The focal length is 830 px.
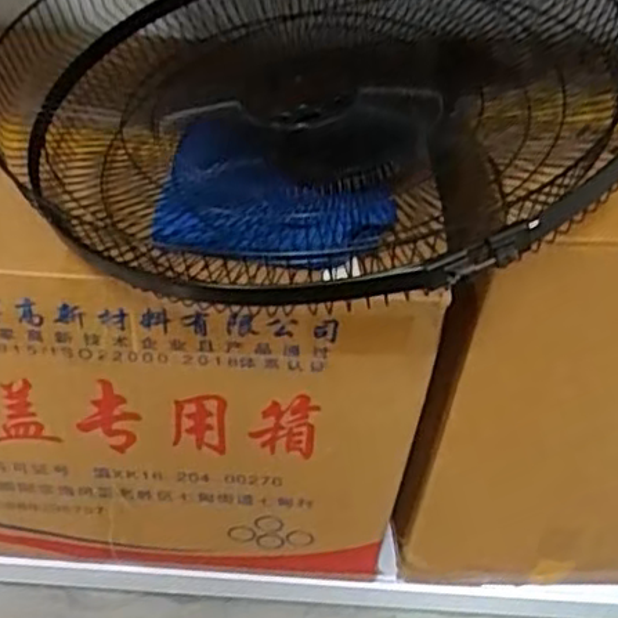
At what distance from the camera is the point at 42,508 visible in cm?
85.4

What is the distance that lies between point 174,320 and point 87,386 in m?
0.119

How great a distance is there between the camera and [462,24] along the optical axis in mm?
785

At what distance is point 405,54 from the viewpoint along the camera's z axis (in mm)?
790

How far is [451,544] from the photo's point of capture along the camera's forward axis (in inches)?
35.75

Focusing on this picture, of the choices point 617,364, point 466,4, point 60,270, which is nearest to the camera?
point 60,270

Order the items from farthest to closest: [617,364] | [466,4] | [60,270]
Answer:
[466,4] → [617,364] → [60,270]

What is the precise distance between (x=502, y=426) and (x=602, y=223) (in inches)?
8.52

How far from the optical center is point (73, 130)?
29.84 inches

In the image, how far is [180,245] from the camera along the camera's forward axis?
2.131 feet

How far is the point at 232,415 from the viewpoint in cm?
74.7

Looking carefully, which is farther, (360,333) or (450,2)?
(450,2)

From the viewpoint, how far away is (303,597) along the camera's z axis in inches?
39.33

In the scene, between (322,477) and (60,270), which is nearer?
(60,270)

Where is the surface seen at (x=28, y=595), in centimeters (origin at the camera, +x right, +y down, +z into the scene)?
(-36.6, 37.3, 104.4)

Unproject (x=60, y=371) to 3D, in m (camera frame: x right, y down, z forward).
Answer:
(-0.214, 0.054, 0.703)

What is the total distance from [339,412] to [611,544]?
382mm

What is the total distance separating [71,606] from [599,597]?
656 mm

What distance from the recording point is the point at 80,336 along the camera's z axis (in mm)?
674

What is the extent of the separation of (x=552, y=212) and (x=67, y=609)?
833mm

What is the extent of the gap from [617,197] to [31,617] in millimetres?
853

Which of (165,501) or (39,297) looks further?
(165,501)

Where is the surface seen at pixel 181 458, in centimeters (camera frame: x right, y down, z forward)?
(-12.3, 14.4, 79.0)
